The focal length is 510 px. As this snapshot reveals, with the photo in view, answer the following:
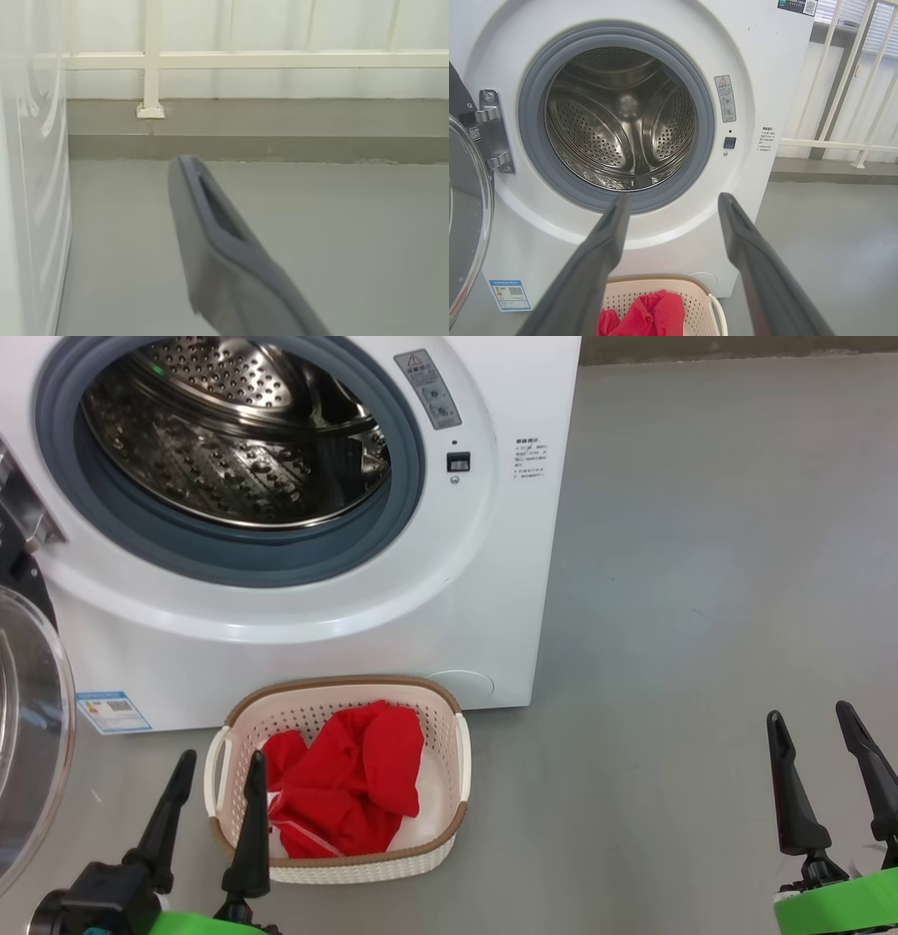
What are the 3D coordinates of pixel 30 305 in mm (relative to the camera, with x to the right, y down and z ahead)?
(-198, 148, 518)

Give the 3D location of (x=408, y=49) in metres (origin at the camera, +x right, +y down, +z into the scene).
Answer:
(0.437, -0.298, 1.403)

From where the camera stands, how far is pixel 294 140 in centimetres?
130.2

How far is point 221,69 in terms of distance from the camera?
1.396 metres

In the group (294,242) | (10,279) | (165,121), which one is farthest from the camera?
(165,121)

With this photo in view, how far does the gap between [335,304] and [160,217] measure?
1.065ft

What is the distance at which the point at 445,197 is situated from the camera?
123.5 cm

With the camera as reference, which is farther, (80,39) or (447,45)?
(447,45)

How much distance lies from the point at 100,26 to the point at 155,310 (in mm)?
711

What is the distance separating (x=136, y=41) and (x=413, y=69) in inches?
26.80

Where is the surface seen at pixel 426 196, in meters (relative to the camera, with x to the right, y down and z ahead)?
(0.395, 0.050, 1.228)

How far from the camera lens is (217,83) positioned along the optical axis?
1.407 metres

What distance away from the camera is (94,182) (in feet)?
3.664

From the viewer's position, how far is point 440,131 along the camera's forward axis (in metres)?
1.377

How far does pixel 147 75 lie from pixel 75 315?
2.060 feet

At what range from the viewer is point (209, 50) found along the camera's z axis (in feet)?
4.311

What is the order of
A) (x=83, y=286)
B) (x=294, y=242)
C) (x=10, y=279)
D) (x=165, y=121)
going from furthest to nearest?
(x=165, y=121), (x=294, y=242), (x=83, y=286), (x=10, y=279)

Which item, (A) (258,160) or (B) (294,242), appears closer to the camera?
(B) (294,242)

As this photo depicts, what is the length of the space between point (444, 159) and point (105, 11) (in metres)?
0.859

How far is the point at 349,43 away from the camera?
138.2cm

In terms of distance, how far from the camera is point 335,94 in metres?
1.494

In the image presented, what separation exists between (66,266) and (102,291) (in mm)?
72

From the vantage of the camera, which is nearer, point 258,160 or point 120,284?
point 120,284
